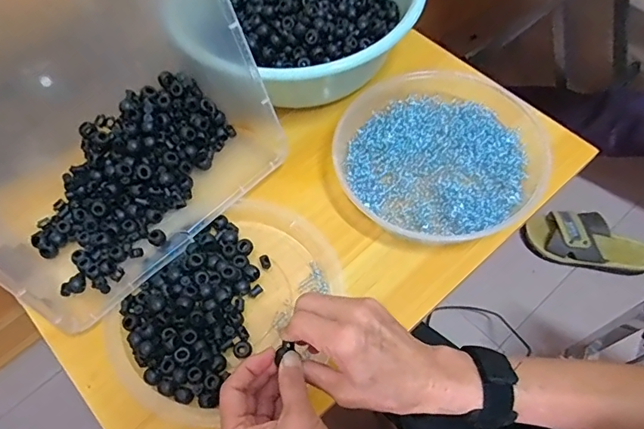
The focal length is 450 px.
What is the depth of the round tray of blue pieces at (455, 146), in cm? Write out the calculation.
Opposite edges: (331, 156), (551, 156)
Physical size ≈ 24.7 cm
Apparent size = 551 - 331 = 220 px
Depth = focal length × physical size / apparent size = 450 × 24.7 / 220 = 50.5 cm
